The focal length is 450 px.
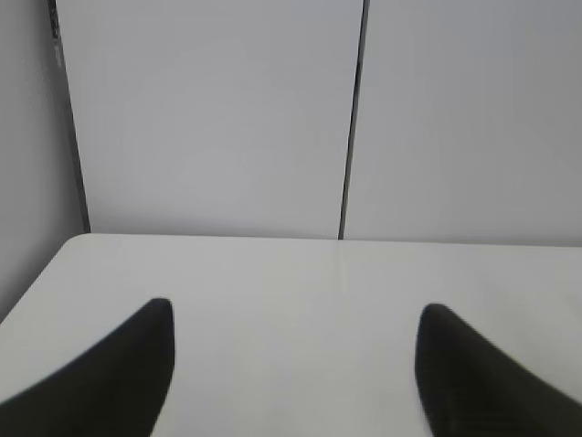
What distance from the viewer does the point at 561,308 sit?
1.842 feet

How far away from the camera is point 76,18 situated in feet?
1.85

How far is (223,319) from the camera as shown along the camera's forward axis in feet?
1.71

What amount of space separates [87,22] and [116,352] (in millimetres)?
592

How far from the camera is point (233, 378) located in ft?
1.47

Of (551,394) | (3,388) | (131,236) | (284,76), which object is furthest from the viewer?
(131,236)

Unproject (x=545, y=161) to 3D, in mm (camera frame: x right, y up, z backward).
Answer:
(365, 82, -647)

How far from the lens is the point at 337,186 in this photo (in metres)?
0.66

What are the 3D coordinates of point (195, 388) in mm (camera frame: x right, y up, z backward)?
(-91, -161, -436)

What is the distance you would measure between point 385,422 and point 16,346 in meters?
0.38

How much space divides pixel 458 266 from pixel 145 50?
0.51 meters

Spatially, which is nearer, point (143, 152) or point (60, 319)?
point (60, 319)

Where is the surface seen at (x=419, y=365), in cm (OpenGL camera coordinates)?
(3.3, -3.8, -11.8)

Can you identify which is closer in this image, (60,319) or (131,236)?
(60,319)

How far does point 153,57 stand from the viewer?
1.910 feet

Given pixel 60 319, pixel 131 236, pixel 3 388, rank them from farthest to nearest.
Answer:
pixel 131 236
pixel 60 319
pixel 3 388

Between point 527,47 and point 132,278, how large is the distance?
584 mm

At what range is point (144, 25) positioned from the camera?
0.56 m

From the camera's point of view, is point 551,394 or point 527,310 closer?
point 551,394

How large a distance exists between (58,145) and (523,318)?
0.67 meters

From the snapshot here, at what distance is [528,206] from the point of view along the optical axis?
2.242 feet

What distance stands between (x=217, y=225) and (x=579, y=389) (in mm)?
498

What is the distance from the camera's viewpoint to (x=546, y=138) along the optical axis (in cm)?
63.0
